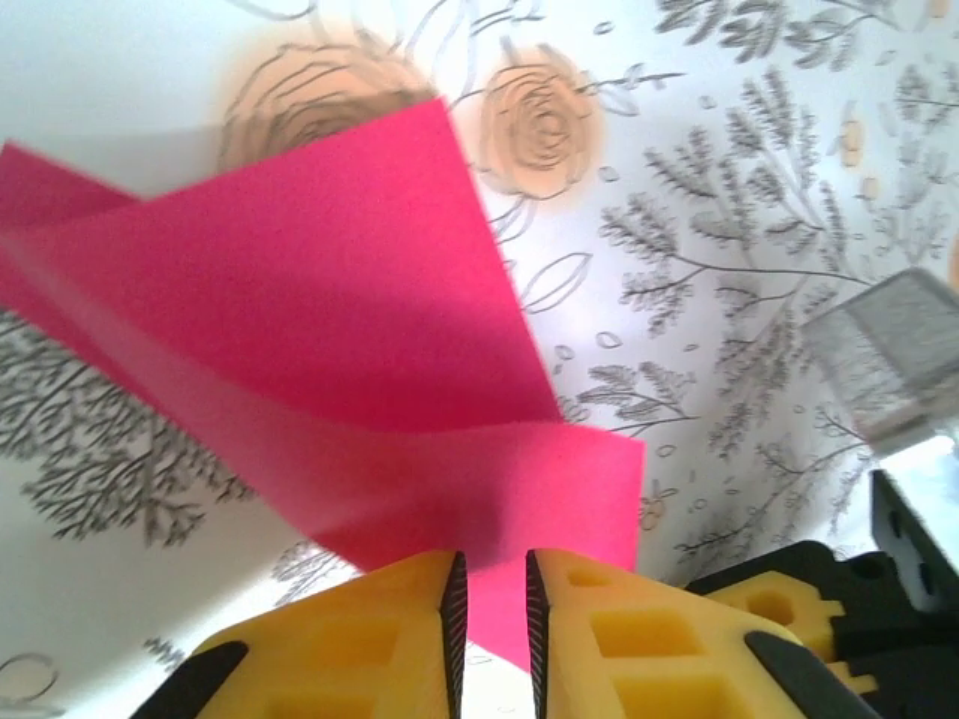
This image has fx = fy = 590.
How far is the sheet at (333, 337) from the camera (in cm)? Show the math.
True size ≈ 6.8 cm
Edge pixels: (234, 470), (465, 163)
Apparent size = √((465 - 234)² + (470 - 163)²) = 384 px
Depth = focal length · true size / apparent size = 590 · 6.8 / 384 = 10.4 cm
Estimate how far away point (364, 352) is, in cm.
10.2
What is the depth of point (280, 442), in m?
0.098
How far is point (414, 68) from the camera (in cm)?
10.2
